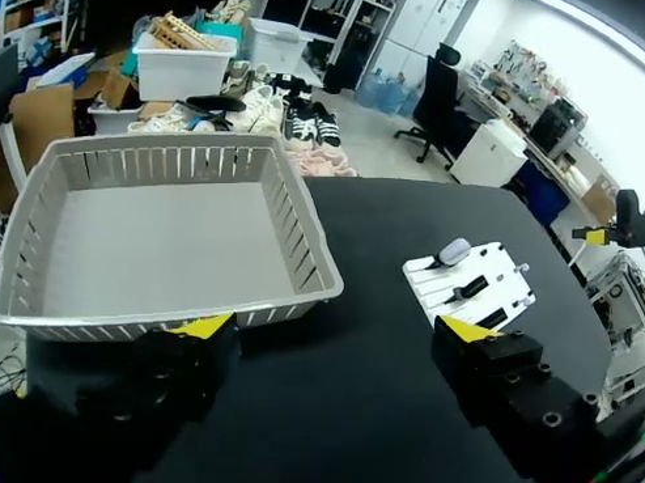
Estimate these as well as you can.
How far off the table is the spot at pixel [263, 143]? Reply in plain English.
It's 6.9 centimetres up.
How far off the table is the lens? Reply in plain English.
It's 27.6 centimetres up.
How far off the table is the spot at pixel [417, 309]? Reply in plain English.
It's 0.0 centimetres up.
